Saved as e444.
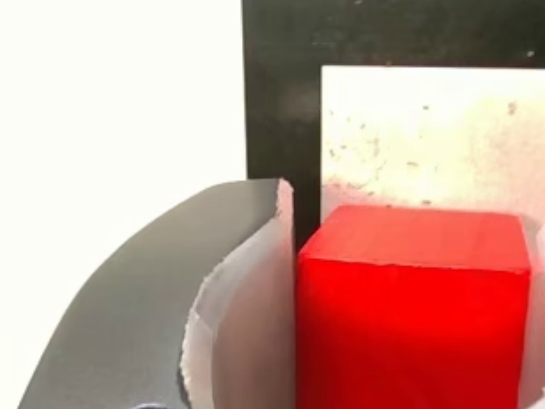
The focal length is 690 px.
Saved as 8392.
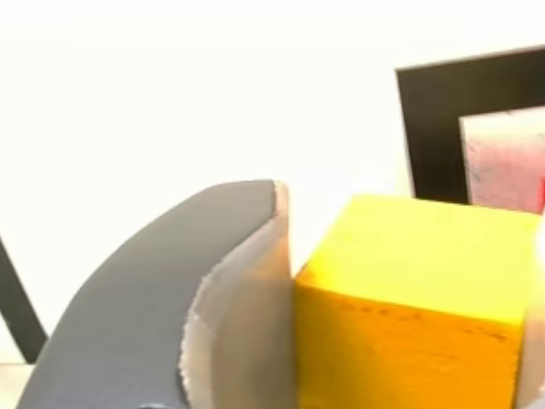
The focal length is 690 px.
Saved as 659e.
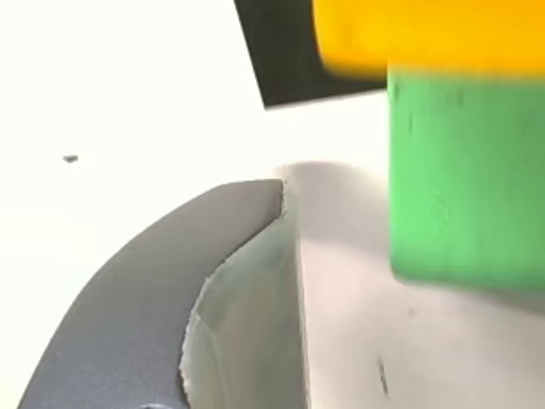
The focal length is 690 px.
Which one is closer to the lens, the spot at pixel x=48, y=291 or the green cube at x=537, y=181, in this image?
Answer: green cube at x=537, y=181
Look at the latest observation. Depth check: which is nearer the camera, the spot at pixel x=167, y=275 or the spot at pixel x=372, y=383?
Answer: spot at pixel x=167, y=275
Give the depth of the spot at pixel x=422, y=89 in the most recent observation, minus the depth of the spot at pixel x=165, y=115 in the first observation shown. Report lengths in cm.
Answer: -6.8
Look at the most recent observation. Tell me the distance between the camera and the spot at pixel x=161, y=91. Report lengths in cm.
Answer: 15.4
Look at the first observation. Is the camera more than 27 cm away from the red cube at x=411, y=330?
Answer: No
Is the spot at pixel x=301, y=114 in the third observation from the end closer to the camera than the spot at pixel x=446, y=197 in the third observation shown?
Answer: No
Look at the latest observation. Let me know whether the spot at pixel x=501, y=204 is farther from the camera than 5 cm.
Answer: Yes
